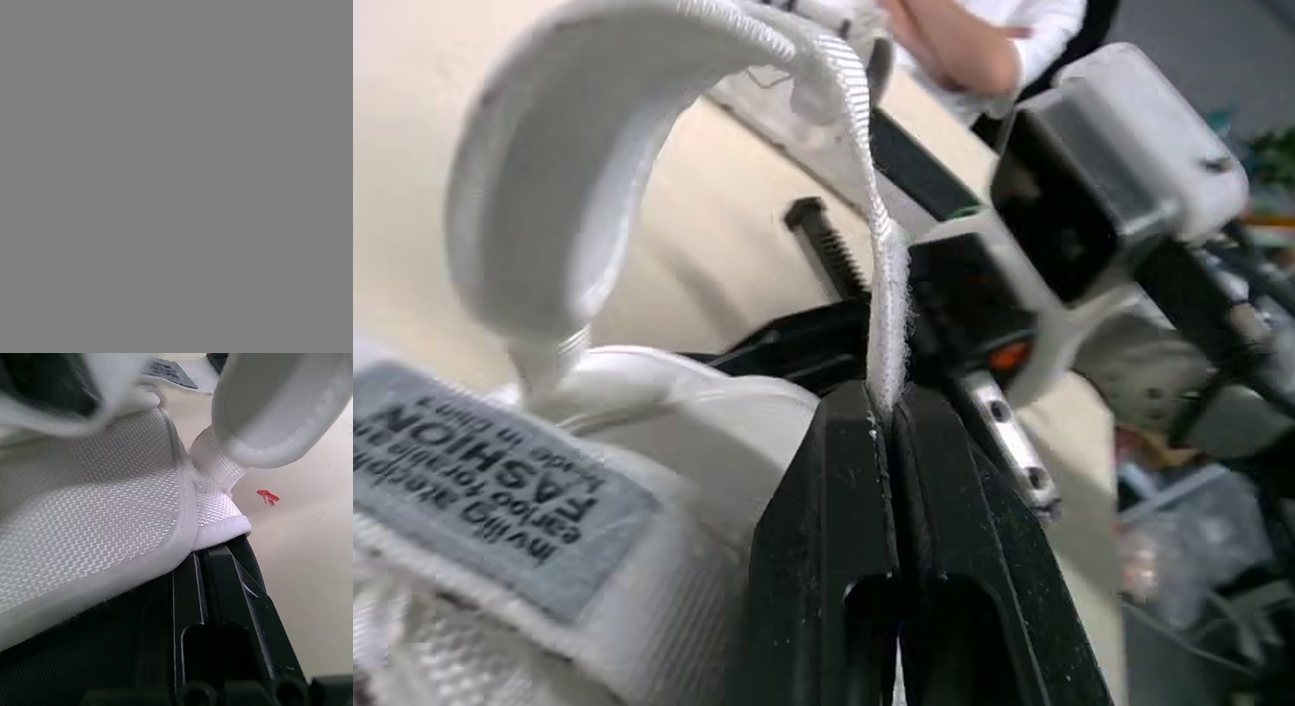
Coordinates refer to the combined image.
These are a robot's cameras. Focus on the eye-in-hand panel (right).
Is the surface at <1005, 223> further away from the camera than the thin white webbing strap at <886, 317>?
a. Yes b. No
a
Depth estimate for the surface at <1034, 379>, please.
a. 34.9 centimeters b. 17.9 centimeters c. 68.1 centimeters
b
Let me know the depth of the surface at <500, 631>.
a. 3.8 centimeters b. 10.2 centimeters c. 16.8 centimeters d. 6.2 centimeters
d
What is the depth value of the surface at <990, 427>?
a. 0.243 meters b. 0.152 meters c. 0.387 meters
b
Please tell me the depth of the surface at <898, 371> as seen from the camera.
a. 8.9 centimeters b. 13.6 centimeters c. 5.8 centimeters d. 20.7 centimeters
a
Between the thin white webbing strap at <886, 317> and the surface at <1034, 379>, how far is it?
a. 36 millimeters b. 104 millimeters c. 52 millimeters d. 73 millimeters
b
